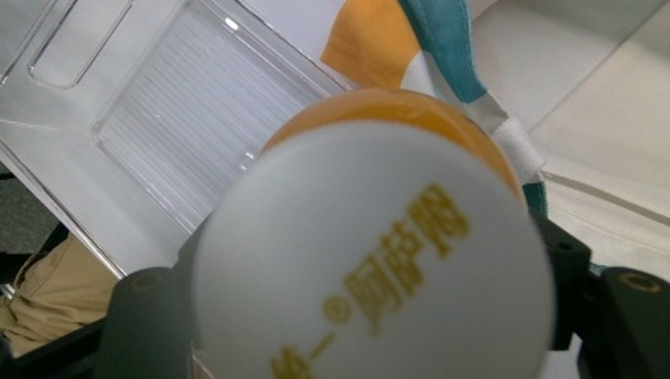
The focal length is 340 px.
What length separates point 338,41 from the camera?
18.1 centimetres

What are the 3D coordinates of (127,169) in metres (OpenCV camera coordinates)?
(-0.171, -0.016, 0.282)

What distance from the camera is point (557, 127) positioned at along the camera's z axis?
0.213 metres

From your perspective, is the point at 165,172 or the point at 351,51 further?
the point at 165,172

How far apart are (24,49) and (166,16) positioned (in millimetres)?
148

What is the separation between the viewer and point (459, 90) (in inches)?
6.51

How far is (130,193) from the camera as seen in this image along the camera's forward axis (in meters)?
0.280

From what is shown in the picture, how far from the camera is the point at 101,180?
0.938 feet

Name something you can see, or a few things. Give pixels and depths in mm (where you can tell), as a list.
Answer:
- white cap [372, 261]
- tray [158, 119]: 275 mm

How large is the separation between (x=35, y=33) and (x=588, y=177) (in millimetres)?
441

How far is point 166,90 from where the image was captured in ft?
0.899

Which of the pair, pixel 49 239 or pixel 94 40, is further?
pixel 49 239

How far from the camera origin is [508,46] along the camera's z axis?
0.720ft

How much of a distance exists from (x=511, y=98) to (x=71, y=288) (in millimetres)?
480

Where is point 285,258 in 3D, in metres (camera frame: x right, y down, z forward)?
(-0.009, 0.013, 0.065)

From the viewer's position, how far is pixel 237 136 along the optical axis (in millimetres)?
260

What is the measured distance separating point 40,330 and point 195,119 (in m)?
0.337

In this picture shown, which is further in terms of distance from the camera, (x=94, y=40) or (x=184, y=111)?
(x=94, y=40)
